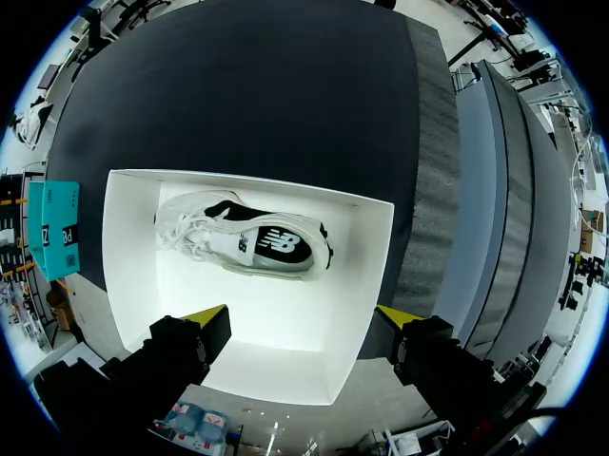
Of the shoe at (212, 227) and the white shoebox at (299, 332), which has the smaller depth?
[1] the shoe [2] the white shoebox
1
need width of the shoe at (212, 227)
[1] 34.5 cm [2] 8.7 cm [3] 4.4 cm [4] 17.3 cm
2
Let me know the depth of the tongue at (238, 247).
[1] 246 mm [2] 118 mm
1
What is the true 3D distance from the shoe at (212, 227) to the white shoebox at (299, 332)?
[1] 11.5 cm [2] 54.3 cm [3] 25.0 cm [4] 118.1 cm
3
